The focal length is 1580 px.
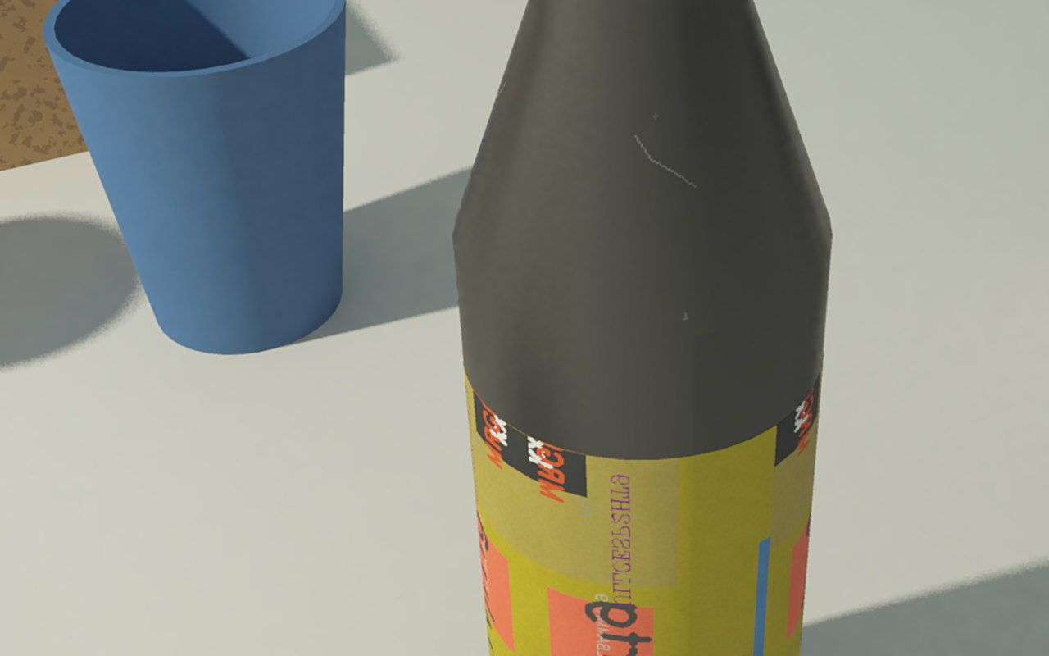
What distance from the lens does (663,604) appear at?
0.847ft

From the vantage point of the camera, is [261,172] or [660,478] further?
[261,172]

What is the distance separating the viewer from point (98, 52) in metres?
0.449

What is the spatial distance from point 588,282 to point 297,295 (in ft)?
0.790

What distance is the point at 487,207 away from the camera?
0.236 meters

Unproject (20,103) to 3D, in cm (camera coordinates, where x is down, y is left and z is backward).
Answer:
(-7.7, 17.4, -54.5)

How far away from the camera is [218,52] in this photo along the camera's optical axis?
1.547 ft

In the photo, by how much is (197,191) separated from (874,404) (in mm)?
191

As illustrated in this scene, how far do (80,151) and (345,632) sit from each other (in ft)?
0.860

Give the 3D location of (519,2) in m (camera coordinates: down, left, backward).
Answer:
(-0.133, 0.002, -0.648)

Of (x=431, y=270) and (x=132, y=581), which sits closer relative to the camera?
(x=132, y=581)

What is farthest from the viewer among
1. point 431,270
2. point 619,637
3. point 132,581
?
point 431,270

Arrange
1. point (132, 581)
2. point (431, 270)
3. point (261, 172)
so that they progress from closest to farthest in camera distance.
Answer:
point (132, 581), point (261, 172), point (431, 270)

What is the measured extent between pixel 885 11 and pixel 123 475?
1.187 ft

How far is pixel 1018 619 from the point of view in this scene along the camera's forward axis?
36.3cm

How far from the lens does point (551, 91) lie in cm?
22.2

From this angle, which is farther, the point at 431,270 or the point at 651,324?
the point at 431,270

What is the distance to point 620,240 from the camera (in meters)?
0.223

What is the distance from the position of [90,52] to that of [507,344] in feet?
0.827

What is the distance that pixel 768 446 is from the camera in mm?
247

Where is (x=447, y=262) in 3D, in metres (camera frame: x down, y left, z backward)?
(-0.020, 0.024, -0.495)

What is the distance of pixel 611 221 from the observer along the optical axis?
22.2 centimetres

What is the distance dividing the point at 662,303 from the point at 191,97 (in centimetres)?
21.0
